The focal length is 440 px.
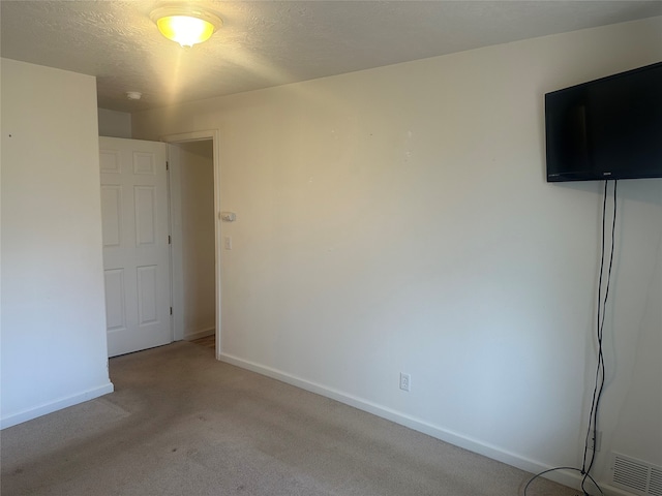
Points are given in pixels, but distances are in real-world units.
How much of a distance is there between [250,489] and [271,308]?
5.07 ft

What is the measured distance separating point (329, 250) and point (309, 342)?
2.43 ft

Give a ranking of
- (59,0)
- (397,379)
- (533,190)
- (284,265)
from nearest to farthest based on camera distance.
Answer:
1. (59,0)
2. (533,190)
3. (397,379)
4. (284,265)

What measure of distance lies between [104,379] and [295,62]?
2.65 m

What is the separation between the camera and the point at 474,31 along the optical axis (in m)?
2.21

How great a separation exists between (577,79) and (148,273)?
149 inches

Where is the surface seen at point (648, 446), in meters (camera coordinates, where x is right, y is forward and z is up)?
(1.49, 2.09, -0.94)

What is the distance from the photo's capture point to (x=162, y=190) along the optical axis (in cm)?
429

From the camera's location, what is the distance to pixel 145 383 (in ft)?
11.4

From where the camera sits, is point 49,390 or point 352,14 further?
point 49,390

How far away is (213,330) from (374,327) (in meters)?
2.51

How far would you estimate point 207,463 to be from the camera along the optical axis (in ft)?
8.00

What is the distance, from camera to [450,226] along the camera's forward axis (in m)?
2.61

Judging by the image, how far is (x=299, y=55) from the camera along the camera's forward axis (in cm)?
261

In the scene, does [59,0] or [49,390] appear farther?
[49,390]

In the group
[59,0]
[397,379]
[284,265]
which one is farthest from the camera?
[284,265]

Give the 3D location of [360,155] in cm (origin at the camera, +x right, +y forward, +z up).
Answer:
(20, 298, 62)

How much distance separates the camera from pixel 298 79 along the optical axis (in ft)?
10.3

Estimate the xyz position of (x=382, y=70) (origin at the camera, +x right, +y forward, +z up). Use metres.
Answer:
(0.32, 2.82, 1.12)

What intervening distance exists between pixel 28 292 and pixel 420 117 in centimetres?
272

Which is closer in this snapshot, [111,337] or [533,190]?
[533,190]

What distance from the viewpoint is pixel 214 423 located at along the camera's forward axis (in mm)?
2881

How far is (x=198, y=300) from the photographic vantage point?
475cm
